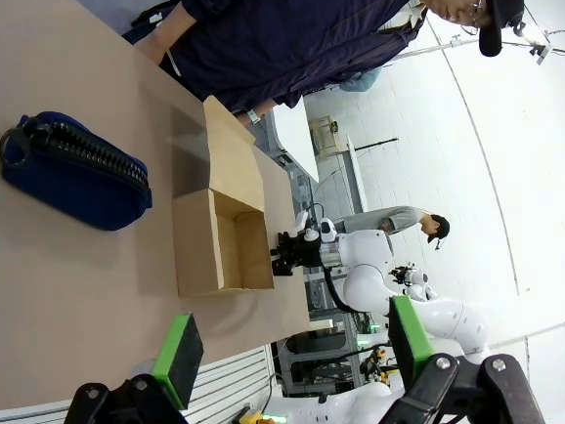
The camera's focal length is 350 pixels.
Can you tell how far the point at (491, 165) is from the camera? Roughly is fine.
Around 385 centimetres
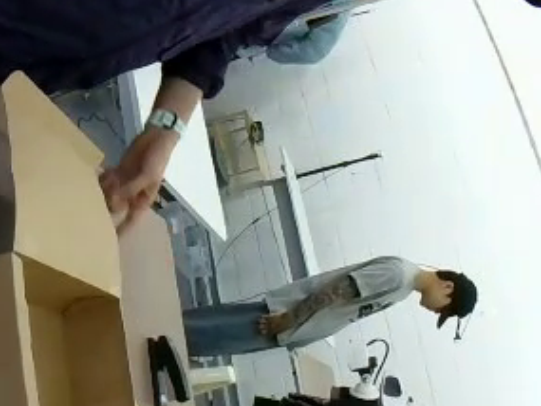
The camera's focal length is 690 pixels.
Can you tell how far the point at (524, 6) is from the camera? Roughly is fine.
Around 480 centimetres
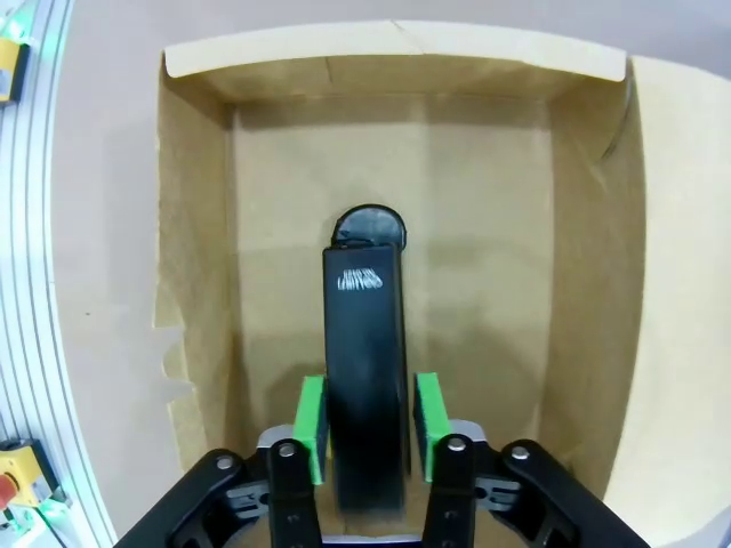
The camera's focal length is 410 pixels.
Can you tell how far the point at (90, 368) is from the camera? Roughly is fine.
Around 23 centimetres
